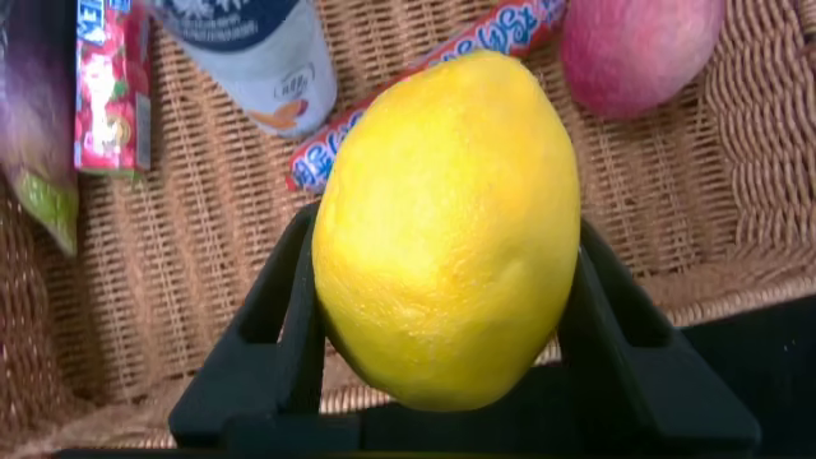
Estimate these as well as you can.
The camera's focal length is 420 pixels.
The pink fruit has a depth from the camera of 7.0 inches.
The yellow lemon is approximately 2.4 inches in width.
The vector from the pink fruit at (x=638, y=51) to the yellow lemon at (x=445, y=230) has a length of 6.2 inches.
